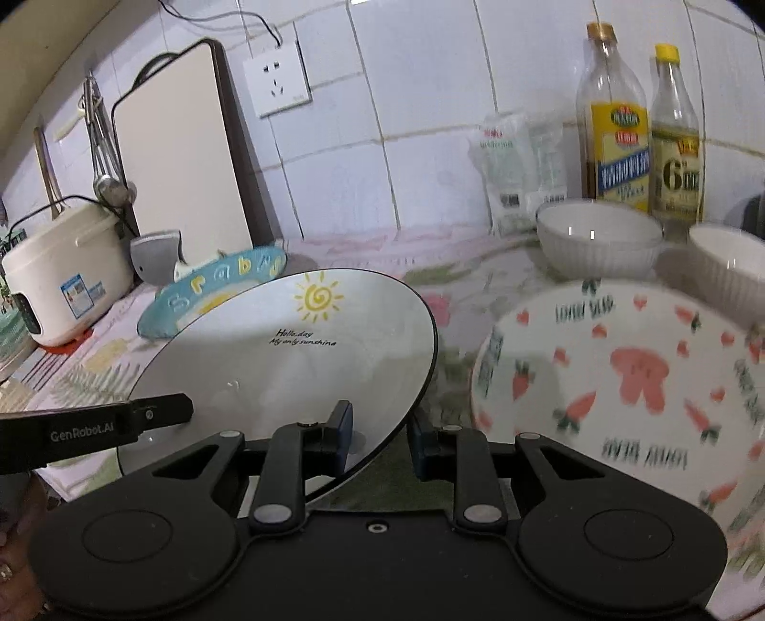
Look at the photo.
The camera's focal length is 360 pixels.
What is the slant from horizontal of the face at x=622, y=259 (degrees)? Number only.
80

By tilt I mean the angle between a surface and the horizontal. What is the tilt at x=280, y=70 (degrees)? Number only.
88

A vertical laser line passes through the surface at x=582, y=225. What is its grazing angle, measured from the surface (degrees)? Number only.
37

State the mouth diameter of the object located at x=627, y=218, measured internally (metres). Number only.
0.113

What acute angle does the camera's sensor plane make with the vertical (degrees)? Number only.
31

